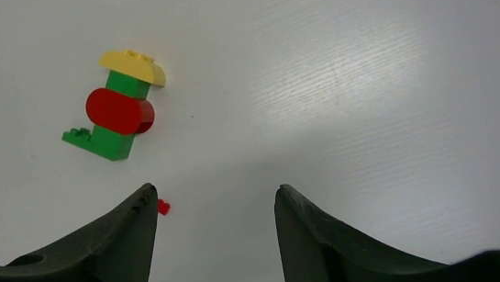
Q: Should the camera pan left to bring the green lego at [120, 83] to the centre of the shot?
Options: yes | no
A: yes
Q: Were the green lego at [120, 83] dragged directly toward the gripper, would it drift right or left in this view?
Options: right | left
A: right
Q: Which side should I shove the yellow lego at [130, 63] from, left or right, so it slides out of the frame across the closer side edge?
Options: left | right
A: right
